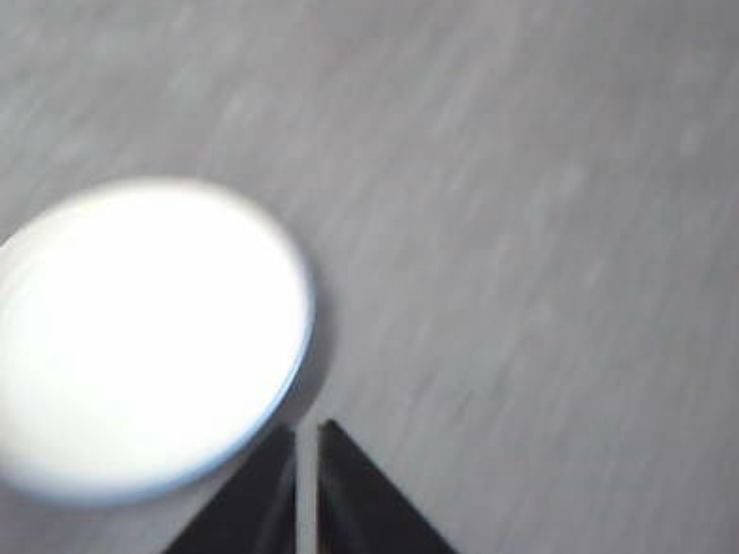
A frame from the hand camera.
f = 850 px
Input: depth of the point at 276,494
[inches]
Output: 3.9
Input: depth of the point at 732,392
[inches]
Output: 18.8
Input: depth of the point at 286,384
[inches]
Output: 18.7
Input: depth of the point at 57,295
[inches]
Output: 20.5
